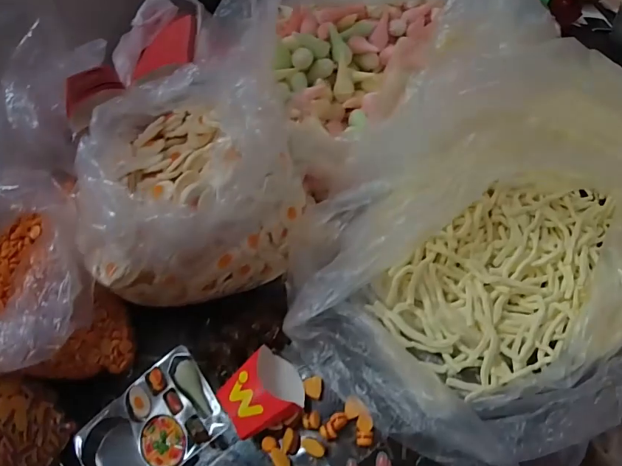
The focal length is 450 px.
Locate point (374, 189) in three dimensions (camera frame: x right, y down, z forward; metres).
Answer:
(0.062, -0.043, 0.449)

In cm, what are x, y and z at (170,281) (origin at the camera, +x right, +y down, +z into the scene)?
(-14.3, 4.1, 43.8)

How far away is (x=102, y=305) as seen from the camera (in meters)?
0.48

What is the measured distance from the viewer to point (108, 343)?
48.9 cm

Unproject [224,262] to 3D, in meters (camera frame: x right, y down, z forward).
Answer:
(-0.090, 0.027, 0.462)

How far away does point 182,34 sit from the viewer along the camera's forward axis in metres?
0.60

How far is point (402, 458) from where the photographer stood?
0.39 metres

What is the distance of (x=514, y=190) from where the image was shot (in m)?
0.49

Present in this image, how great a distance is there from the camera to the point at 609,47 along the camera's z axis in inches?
25.06

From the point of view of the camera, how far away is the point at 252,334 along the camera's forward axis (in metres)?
0.47

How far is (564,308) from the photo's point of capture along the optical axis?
40.9 cm

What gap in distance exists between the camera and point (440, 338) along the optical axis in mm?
428
